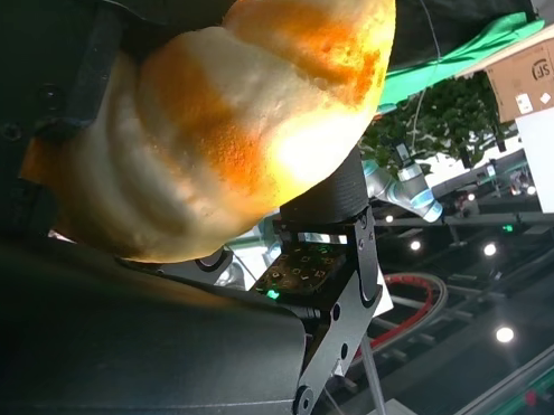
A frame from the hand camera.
Please give distance of the cardboard box at (x=542, y=75) from the leafy plant at (x=442, y=123).
=> Approximately 1.95 m
need distance the surface at (x=393, y=67) to the surface at (x=430, y=140)
=> Approximately 3.14 m
What is the distance between the camera and the surface at (x=457, y=94)?
=> Approximately 3.74 m
Distance of the leafy plant at (x=442, y=123) from the lens?
=> Approximately 3.85 m
How much is the distance from the surface at (x=457, y=94) to the surface at (x=456, y=241)?
=> Approximately 1.92 m
Tell me which of the surface at (x=394, y=279) and the cardboard box at (x=542, y=75) is more distant from the lens.
=> The surface at (x=394, y=279)
